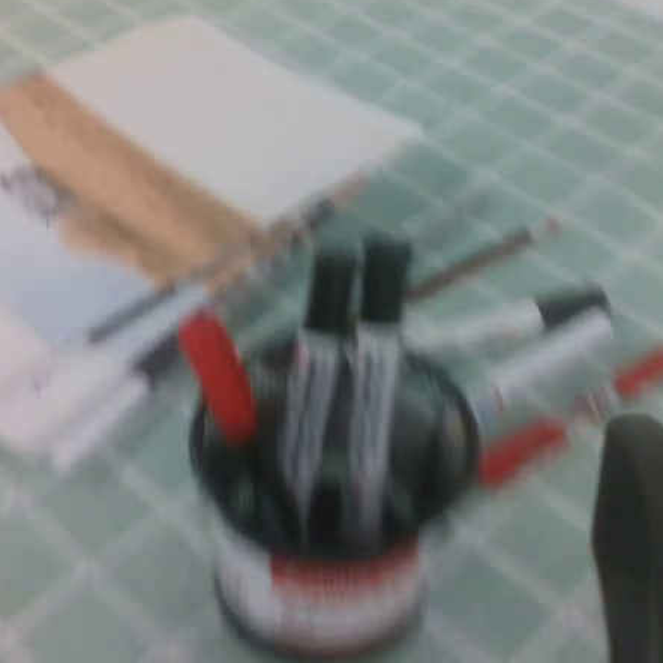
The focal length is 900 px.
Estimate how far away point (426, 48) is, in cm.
64.7
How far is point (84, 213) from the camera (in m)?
0.488
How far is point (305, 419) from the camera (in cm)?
29.3
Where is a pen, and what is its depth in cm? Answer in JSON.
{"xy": [387, 257], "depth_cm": 28.4}
